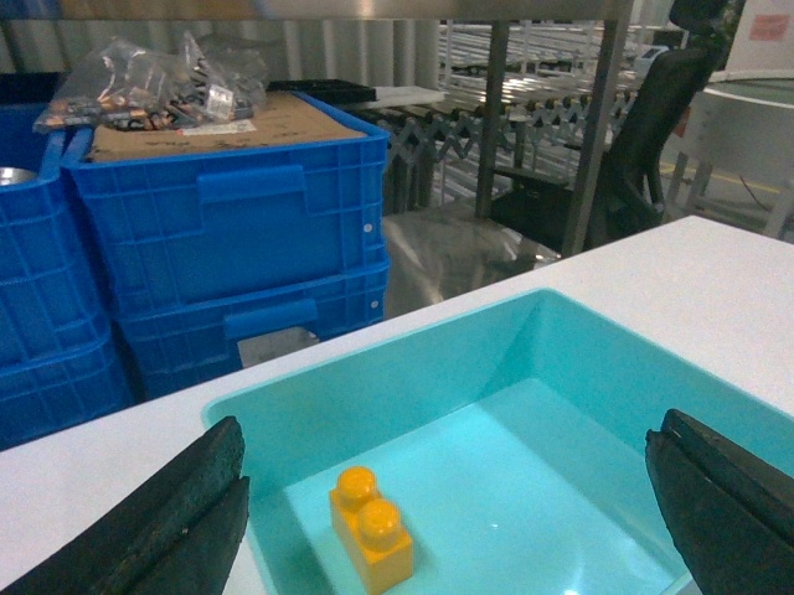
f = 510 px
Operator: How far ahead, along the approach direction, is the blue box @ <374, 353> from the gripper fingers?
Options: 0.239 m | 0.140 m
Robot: 0.239 m
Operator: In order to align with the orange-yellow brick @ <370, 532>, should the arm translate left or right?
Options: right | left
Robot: left
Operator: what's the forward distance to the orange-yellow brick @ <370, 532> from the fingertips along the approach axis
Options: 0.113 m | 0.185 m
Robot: 0.113 m
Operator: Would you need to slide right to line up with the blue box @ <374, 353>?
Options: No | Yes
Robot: No
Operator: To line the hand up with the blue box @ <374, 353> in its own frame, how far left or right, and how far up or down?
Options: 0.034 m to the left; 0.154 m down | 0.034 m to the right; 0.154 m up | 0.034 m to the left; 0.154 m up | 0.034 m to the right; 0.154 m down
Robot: 0.034 m to the left; 0.154 m down
